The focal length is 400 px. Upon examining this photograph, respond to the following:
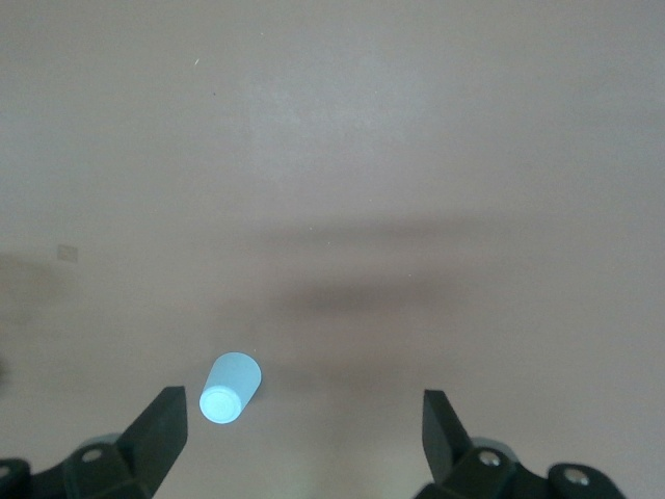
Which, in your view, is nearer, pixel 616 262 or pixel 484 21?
pixel 484 21

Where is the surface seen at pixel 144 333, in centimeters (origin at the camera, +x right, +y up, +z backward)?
(-28.5, -12.3, -59.9)

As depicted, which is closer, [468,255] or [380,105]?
[380,105]

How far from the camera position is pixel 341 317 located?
0.58m

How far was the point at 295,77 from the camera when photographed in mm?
517

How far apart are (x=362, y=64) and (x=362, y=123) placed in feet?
0.24

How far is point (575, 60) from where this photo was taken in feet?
1.66

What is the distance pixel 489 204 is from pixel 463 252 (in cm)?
7.4

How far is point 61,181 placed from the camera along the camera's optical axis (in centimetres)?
55.2

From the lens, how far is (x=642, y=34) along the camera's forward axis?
1.630ft

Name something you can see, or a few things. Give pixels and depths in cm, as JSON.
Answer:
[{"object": "blue cup", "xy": [230, 389], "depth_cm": 52.6}]

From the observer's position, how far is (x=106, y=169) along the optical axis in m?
0.55

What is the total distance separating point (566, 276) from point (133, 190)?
2.026 ft

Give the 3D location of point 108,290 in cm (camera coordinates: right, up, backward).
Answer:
(-33.2, -5.8, -58.6)

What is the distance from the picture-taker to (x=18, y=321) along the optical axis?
1.969ft

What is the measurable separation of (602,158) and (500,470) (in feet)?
1.84

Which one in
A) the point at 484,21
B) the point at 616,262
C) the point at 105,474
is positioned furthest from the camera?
the point at 616,262

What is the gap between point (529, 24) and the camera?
497mm
